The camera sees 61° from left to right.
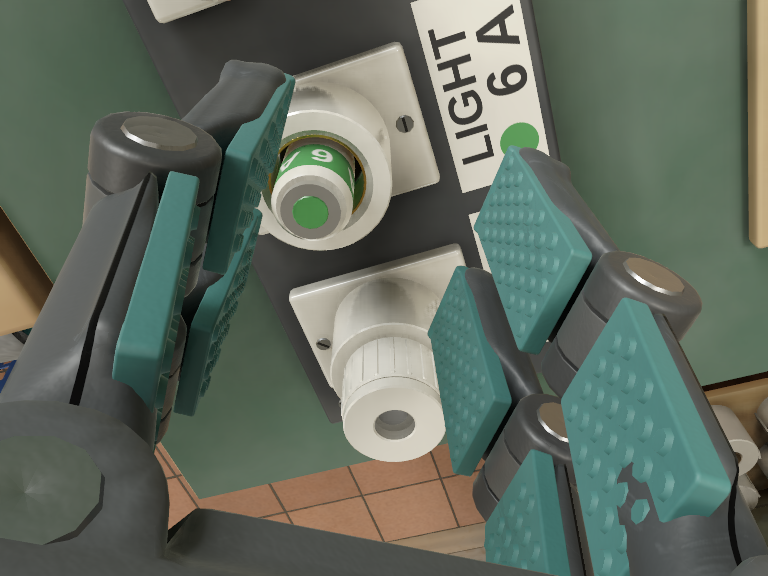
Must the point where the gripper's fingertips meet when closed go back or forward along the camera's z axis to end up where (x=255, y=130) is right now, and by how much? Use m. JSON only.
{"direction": "back", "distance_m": 0.032}

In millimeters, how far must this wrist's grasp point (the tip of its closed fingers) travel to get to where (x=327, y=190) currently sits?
47

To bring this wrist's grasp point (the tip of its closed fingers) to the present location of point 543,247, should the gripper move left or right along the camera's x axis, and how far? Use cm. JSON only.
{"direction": "right", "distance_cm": 2.9}

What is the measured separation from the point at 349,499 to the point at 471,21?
1.533 m

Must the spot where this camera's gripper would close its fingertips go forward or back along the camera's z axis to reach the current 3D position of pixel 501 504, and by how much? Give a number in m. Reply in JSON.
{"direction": "back", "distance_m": 0.020}

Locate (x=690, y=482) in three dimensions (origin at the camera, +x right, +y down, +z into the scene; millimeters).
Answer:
(29, 18, 61)

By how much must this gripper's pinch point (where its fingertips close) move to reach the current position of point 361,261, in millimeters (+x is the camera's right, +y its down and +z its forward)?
(-6, -4, 119)

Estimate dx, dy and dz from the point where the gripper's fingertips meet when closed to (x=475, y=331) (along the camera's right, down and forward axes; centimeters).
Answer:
(2.1, 1.5, -0.1)

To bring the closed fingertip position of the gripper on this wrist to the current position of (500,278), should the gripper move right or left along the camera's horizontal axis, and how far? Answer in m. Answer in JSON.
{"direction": "right", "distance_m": 0.025}

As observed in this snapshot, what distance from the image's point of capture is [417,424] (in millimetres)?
207

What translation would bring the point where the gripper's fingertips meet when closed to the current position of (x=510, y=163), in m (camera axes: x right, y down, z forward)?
(0.028, -0.019, 0.002)

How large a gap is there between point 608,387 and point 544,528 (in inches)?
0.88

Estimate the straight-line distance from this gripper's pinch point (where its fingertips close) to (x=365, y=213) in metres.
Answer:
0.068

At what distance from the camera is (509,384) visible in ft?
0.395

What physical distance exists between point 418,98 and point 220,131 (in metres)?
0.133

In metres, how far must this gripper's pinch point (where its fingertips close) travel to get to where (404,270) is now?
0.112

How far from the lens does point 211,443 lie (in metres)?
0.326

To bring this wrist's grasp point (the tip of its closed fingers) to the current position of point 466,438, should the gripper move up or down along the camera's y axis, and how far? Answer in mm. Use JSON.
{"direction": "down", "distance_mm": 34}

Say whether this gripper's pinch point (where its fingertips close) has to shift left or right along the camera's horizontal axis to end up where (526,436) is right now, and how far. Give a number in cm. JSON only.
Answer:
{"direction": "right", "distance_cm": 2.6}

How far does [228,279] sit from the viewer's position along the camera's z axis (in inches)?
4.57
